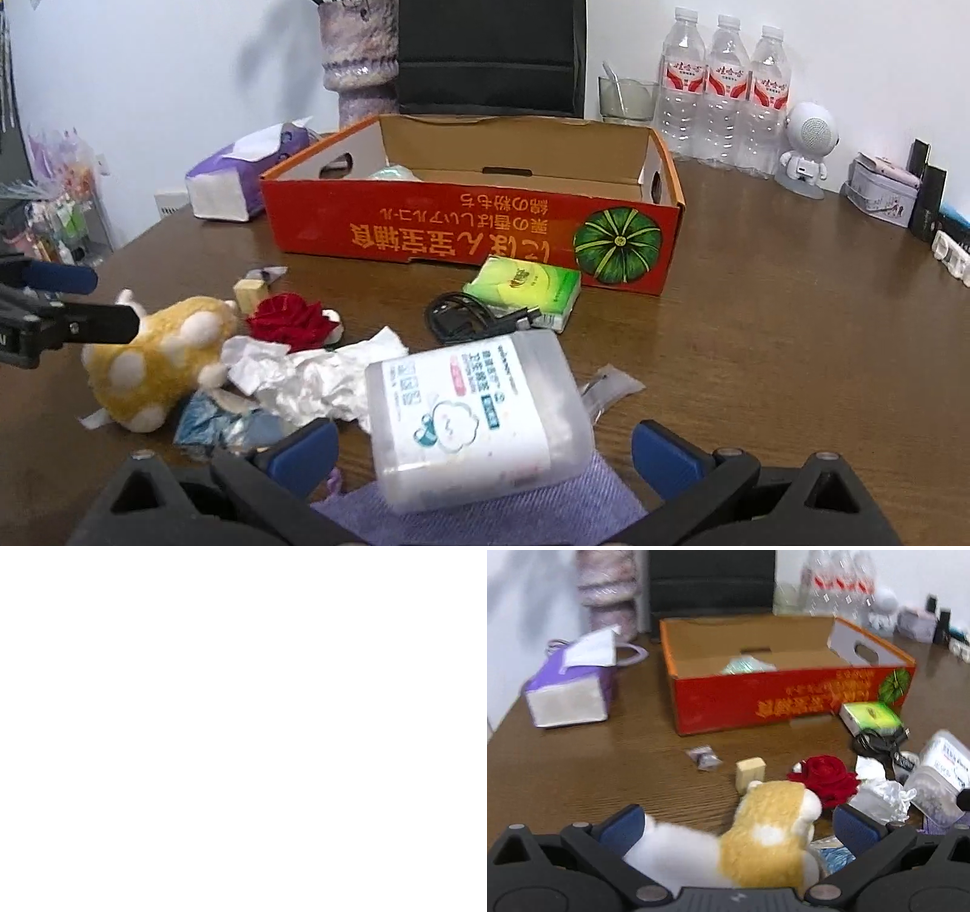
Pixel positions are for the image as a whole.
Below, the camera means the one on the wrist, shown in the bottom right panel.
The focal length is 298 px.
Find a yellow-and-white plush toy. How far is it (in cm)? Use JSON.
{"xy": [765, 837], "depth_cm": 16.0}
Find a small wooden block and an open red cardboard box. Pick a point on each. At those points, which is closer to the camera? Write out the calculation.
Small wooden block: pixel (750, 773), depth ≈ 24.4 cm
Open red cardboard box: pixel (781, 702), depth ≈ 32.7 cm
Depths: 24.4 < 32.7
Closer: small wooden block
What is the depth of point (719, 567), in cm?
51.4
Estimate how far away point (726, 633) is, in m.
0.49
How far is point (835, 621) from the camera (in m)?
0.53
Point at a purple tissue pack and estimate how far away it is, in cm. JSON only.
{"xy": [571, 689], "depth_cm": 30.3}
